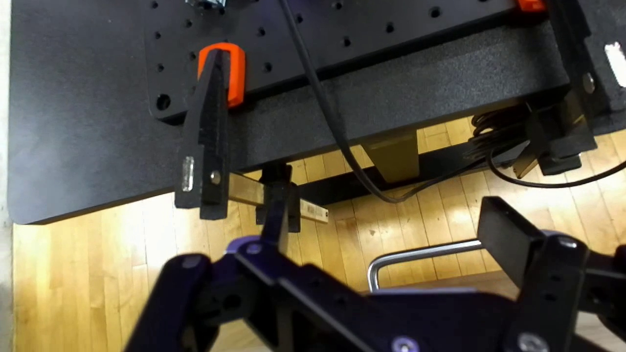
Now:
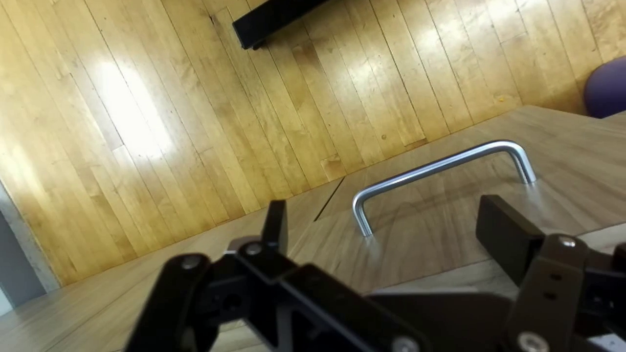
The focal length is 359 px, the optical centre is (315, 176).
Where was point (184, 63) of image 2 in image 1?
hidden
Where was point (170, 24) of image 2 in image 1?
hidden
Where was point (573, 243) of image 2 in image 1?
on the gripper
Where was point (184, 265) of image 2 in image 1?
on the gripper
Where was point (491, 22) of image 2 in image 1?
hidden
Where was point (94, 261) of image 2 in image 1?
out of view
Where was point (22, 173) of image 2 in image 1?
[37, 263]
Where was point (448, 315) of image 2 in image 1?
on the gripper
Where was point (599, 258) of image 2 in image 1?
on the gripper
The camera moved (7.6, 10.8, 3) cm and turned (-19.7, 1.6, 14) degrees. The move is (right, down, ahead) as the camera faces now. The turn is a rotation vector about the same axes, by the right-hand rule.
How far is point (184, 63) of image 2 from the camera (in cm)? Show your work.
In image 1: hidden, so can't triangulate
Depth by eye ≈ 101.7 cm
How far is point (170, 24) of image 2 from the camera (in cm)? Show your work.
In image 1: hidden, so can't triangulate
Depth by eye ≈ 100.9 cm
